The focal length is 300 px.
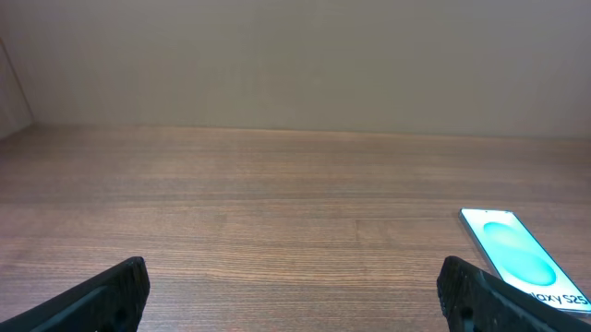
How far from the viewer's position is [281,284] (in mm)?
294

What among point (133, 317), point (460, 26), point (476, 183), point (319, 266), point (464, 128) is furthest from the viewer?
point (464, 128)

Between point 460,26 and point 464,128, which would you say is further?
point 464,128

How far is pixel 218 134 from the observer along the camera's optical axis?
1.973 ft

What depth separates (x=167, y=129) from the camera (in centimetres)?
61.8

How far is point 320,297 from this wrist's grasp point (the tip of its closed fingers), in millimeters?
210

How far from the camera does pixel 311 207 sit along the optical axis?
1.325 feet

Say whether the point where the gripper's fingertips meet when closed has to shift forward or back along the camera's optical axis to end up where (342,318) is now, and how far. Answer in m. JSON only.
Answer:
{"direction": "forward", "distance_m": 0.170}

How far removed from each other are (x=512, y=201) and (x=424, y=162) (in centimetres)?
14.1

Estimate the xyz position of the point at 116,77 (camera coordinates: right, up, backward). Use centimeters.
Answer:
(-35.5, 17.8, -58.8)

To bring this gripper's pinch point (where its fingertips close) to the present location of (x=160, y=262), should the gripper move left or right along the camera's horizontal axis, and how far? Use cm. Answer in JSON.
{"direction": "left", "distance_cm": 14.3}

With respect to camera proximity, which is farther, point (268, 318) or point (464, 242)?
point (464, 242)

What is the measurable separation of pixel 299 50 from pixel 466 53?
311mm

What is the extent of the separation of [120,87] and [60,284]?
0.43 m

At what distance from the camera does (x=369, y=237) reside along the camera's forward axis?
0.35 m

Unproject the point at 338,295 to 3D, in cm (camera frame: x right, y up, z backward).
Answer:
(4.1, -12.3, -28.6)

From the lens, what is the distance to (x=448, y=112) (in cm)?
61.2

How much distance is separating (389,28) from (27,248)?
0.61 meters

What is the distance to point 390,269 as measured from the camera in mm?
314

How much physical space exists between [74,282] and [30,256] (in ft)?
0.24

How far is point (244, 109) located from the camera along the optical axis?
0.62 meters

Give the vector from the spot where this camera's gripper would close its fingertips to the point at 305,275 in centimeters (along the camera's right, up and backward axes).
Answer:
(1.0, -7.7, -21.0)

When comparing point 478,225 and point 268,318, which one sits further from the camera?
point 478,225

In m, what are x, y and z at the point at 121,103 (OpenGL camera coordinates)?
(-0.361, 0.131, -0.615)

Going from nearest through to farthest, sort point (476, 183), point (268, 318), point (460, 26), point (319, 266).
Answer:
point (268, 318)
point (319, 266)
point (476, 183)
point (460, 26)

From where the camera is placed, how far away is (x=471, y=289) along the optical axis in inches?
3.08

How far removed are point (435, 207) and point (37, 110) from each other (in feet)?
2.58
